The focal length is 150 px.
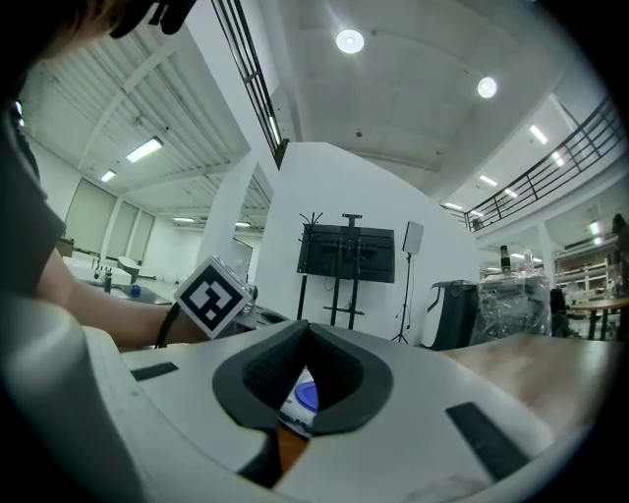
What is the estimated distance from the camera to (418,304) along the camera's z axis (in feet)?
6.015

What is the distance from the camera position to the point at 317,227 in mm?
1900

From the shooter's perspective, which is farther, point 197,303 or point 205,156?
point 205,156

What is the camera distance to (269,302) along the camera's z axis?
6.535 ft

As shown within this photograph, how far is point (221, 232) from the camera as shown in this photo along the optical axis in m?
1.314

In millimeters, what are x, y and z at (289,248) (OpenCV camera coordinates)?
(-312, -11, 2132)

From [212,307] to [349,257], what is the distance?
162.4 centimetres

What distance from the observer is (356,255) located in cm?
163.0

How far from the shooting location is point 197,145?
63.44 inches

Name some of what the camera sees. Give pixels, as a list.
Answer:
- pack (297, 401)

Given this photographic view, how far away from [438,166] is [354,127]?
3694mm

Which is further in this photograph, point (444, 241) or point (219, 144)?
point (444, 241)

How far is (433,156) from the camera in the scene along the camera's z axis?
13.053ft

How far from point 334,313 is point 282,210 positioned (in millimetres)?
1669

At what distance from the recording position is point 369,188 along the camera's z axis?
7.439 ft

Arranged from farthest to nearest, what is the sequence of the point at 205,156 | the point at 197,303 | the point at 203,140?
1. the point at 205,156
2. the point at 203,140
3. the point at 197,303

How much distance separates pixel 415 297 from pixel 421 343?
657 millimetres

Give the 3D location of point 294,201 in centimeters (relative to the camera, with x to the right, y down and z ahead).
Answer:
(-26.4, -74.8, 229.0)
